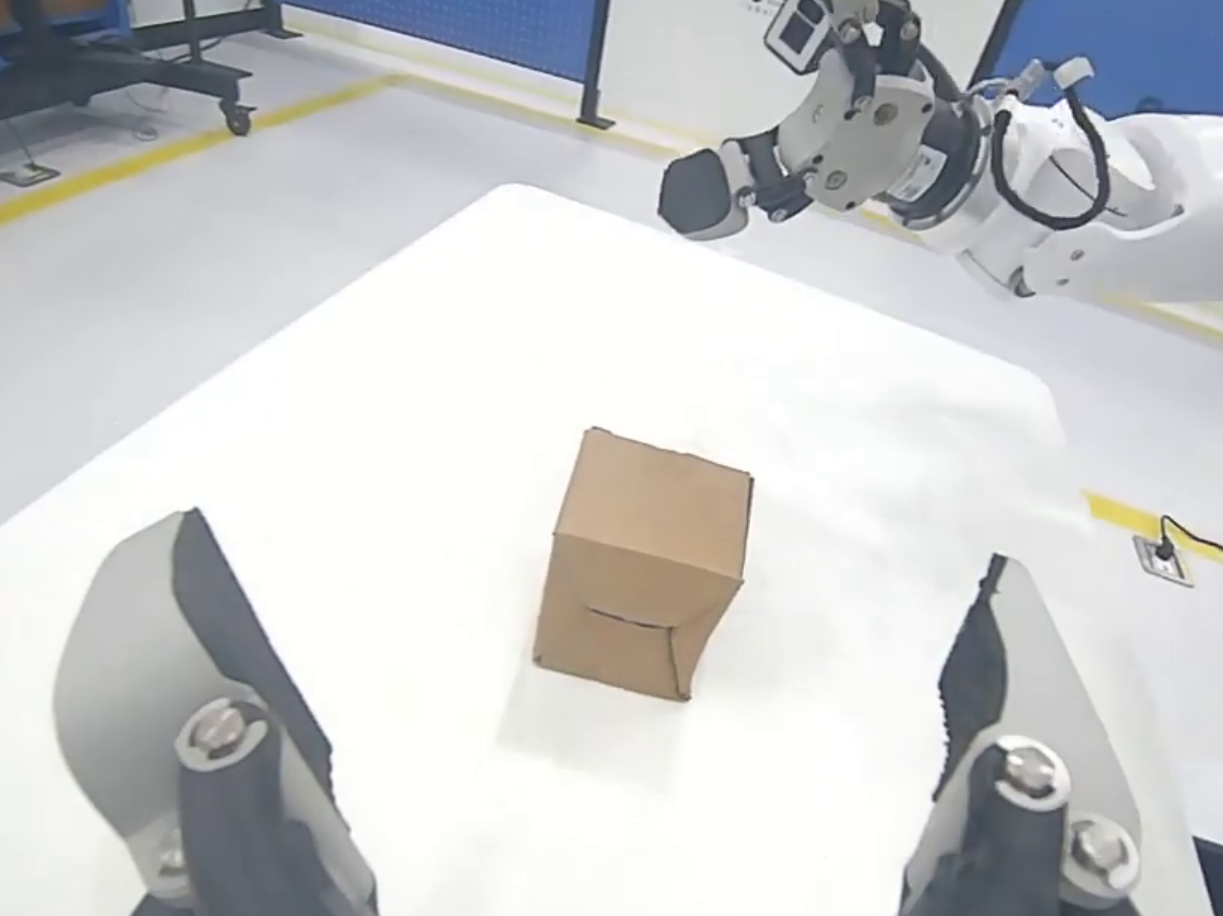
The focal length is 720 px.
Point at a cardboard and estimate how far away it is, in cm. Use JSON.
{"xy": [648, 544], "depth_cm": 28.6}
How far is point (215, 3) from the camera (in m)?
2.816
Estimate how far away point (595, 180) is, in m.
2.566
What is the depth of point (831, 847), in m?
0.305
